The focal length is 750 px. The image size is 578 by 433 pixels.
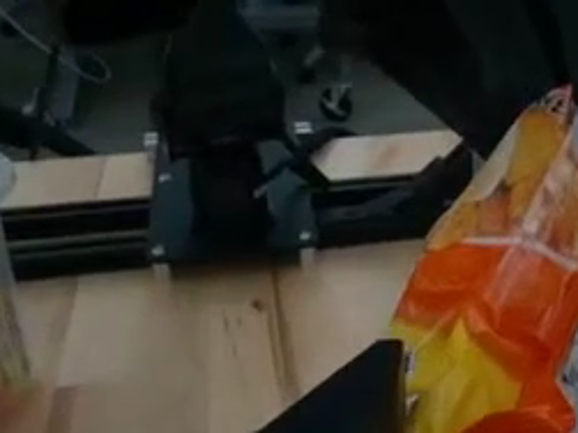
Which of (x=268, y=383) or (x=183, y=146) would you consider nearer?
(x=268, y=383)

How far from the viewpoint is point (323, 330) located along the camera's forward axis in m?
0.524

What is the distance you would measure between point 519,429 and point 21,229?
59.0cm

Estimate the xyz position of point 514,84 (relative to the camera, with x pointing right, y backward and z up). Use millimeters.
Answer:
(46, -148, 27)

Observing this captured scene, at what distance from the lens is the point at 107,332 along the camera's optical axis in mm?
542

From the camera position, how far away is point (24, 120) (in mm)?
2388

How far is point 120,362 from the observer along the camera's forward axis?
0.516 meters

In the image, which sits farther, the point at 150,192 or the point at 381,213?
the point at 150,192

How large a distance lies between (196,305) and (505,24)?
435 millimetres

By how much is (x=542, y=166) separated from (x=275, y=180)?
507 mm

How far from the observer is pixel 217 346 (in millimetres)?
520

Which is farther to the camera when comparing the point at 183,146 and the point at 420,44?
the point at 183,146

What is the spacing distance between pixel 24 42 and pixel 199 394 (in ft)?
10.024

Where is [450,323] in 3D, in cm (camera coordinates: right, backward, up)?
(2.4, -10.9, -1.6)

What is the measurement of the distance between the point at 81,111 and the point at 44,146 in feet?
1.604

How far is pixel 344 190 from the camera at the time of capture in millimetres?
634

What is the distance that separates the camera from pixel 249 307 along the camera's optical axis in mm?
550

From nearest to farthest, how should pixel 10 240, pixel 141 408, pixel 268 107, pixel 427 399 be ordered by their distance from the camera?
pixel 427 399 → pixel 141 408 → pixel 268 107 → pixel 10 240

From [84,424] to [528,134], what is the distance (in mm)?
396

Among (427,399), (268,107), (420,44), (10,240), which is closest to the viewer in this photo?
(427,399)

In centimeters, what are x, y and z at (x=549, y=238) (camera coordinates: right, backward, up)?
(4.3, -11.8, -0.3)

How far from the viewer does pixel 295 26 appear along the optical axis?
8.658 ft

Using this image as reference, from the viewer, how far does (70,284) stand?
59.2 centimetres
